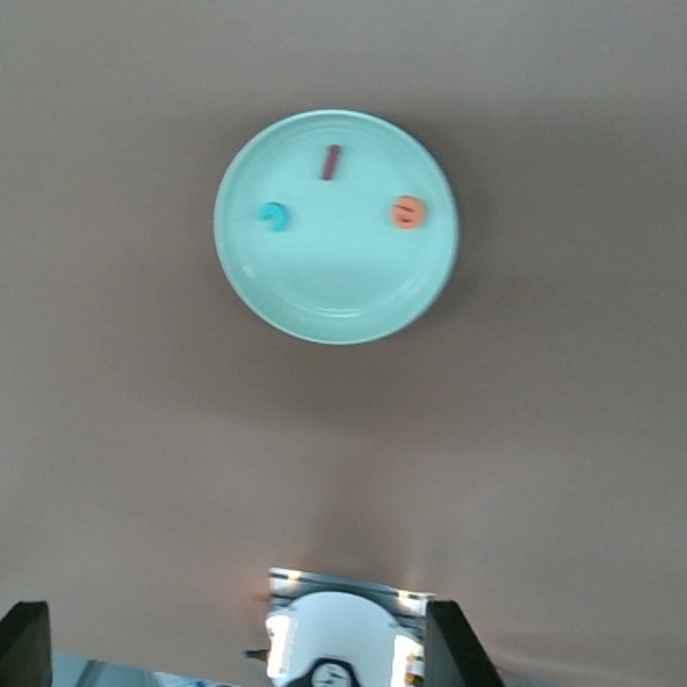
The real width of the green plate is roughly 199 mm.
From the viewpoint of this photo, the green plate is 562 mm away.
